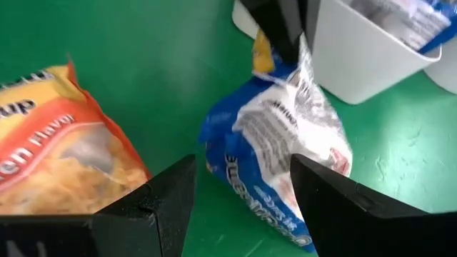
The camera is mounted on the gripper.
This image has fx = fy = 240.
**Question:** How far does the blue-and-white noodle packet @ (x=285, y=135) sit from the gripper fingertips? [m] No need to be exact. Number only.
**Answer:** 0.02

